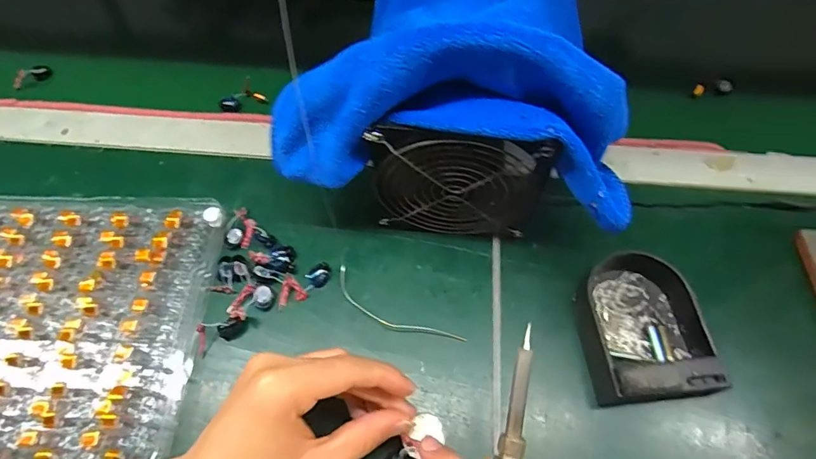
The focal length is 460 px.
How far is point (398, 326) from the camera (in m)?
0.339
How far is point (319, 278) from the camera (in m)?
0.353
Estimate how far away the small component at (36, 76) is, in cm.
48.1
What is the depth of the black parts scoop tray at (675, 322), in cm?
32.0
